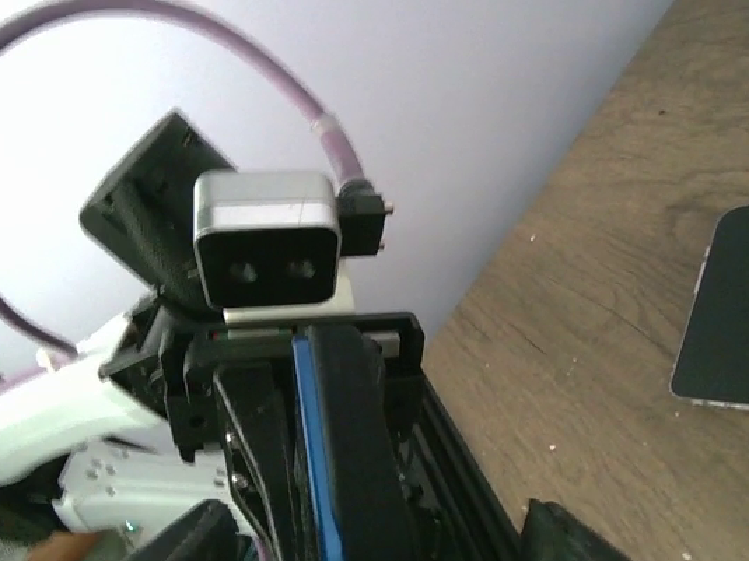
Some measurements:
fingertip distance (the phone at [748, 332]) ... 34.2 cm
